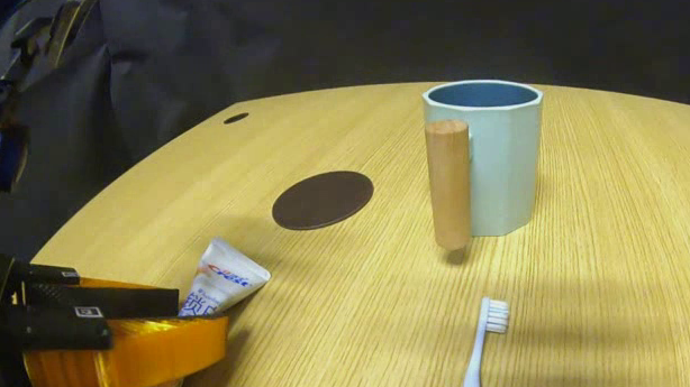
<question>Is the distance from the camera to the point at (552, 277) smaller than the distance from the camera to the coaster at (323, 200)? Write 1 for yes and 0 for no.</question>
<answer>1</answer>
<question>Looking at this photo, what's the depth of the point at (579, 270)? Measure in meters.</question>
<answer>~0.176 m</answer>
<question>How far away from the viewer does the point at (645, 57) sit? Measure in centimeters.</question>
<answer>~38.2 cm</answer>
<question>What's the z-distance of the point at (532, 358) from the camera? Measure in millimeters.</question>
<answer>~137 mm</answer>
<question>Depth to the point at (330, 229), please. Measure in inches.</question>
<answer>~10.8 in</answer>
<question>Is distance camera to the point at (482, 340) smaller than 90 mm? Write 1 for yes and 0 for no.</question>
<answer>0</answer>
